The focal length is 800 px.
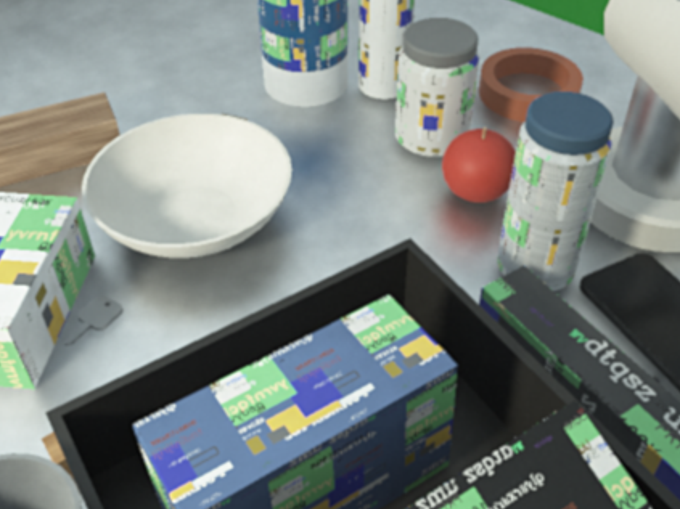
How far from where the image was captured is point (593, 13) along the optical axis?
270.1 cm

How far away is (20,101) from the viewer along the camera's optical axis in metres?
0.810

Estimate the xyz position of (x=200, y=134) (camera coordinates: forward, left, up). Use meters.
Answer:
(0.716, 0.127, 0.109)

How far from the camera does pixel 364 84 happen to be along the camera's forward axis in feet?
2.621

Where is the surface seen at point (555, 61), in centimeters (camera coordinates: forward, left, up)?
(81.2, -22.1, 19.8)

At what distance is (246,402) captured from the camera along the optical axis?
43.1cm

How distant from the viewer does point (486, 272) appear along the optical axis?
2.089 feet

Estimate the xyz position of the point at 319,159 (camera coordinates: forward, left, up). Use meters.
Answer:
(0.739, 0.019, 0.089)

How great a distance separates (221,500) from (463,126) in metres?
0.439

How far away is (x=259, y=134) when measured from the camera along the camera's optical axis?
69.6 centimetres

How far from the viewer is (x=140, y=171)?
70.1 centimetres

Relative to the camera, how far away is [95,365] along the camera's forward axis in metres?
0.577

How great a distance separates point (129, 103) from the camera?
2.644 ft
